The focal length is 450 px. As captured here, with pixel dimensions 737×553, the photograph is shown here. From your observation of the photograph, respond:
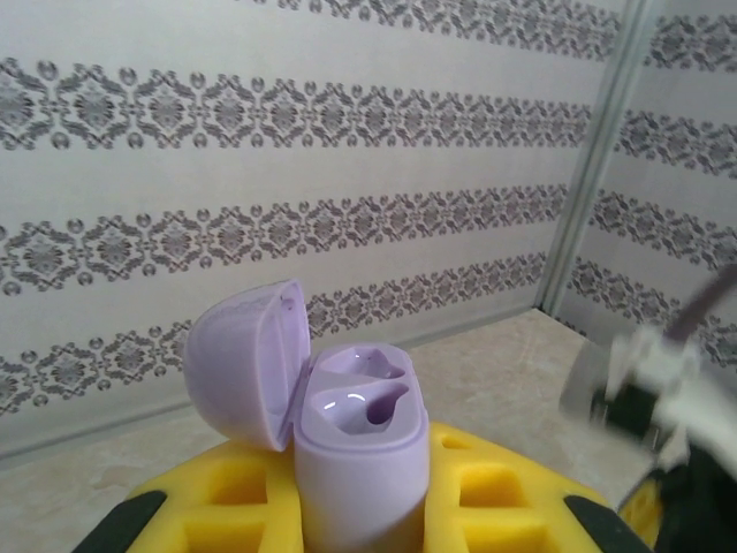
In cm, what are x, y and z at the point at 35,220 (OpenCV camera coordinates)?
(-29.4, -5.4, 40.5)

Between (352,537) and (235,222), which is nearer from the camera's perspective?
(352,537)

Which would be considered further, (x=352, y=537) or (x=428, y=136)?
(x=428, y=136)

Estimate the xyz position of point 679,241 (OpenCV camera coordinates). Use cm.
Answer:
(50.6, -6.2, 71.1)

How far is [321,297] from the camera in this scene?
0.623m

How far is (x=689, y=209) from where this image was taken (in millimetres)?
693

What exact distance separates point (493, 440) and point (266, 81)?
485 millimetres

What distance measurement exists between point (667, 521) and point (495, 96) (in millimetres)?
581

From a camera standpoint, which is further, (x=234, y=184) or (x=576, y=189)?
(x=576, y=189)

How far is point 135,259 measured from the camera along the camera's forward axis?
0.467m

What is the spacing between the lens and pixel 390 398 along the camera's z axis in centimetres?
7.8

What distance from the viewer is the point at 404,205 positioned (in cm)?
63.4

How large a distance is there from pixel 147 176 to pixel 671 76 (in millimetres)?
754

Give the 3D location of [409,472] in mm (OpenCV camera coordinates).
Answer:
(7, 26, 61)

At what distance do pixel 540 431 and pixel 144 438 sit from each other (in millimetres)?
476

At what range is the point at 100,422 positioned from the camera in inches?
20.34

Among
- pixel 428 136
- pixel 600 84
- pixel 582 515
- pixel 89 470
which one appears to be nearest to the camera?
pixel 582 515

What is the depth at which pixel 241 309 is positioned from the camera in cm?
7.3

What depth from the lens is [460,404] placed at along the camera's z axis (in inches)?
23.84

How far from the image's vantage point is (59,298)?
1.454 feet

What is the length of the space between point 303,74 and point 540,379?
20.87 inches

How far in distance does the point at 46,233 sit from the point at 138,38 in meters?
0.194

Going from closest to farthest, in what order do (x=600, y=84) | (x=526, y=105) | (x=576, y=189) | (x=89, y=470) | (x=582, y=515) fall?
(x=582, y=515) < (x=89, y=470) < (x=526, y=105) < (x=600, y=84) < (x=576, y=189)
